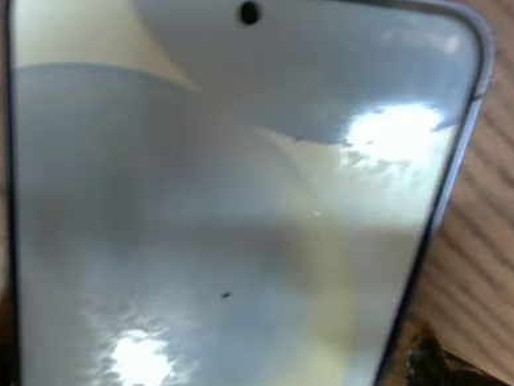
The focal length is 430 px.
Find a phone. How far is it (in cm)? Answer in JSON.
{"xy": [243, 111], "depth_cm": 7.6}
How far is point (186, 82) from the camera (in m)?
0.074
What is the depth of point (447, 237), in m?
0.086
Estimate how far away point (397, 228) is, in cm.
8.3
